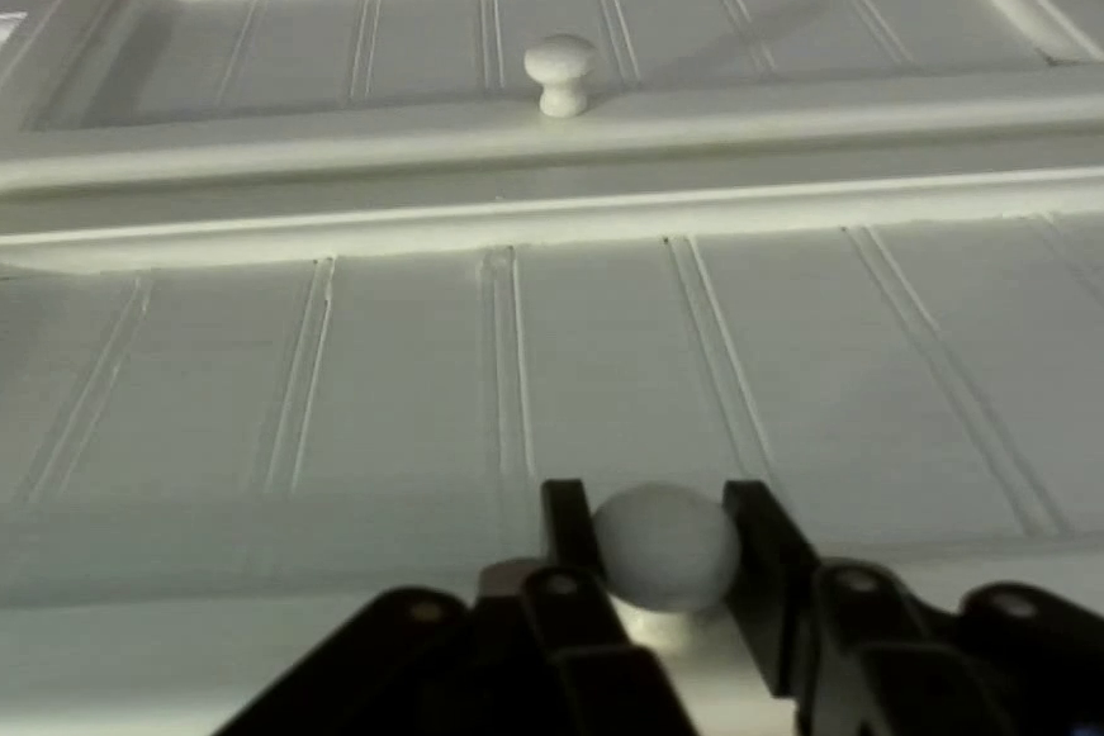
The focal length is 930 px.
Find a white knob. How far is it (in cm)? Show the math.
Location: (560, 71)
Endpoints: (559, 36), (559, 118)
Span in pixels = 118 − 36 = 82 px
Actual span ≈ 2.7 cm
Depth = focal length × actual span ÷ span in pixels = 930 × 2.7 ÷ 82 = 30.6 cm
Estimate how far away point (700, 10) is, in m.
0.41
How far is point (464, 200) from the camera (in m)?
0.30
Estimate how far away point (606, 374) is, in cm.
25.6
